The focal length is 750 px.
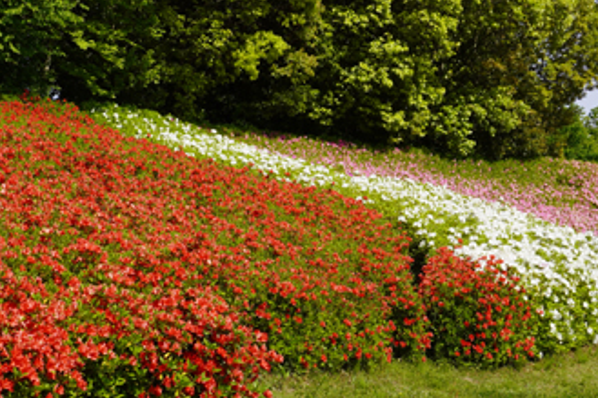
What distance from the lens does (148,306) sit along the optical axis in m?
4.69

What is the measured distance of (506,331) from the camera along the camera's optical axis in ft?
32.2

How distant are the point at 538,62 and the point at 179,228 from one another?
95.0ft

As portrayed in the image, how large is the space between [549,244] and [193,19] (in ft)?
45.8

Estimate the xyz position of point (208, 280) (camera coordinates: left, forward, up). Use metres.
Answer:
(0.76, 6.12, -0.68)

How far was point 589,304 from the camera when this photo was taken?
11754mm

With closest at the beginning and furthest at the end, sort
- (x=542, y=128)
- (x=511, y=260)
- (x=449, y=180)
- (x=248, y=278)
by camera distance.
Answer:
1. (x=248, y=278)
2. (x=511, y=260)
3. (x=449, y=180)
4. (x=542, y=128)

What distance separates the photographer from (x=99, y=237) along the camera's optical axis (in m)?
5.84

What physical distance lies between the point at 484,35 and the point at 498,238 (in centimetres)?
2038

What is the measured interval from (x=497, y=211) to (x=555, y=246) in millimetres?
1658

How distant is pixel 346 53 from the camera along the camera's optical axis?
25137mm

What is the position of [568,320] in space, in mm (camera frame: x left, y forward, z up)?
(-3797, 10979, -1765)

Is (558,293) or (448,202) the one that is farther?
(448,202)

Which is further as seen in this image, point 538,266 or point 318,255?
point 538,266

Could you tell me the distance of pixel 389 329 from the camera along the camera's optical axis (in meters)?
8.58

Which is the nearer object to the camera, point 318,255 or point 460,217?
point 318,255

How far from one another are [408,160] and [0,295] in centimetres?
2142

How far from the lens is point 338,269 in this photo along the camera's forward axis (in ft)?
26.9

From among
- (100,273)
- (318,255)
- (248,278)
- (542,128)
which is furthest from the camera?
(542,128)

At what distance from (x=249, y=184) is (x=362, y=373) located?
11.5 ft

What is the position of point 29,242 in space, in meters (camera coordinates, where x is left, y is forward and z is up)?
(2.02, 5.44, -0.32)

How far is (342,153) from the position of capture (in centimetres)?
2320

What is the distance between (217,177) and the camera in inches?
405
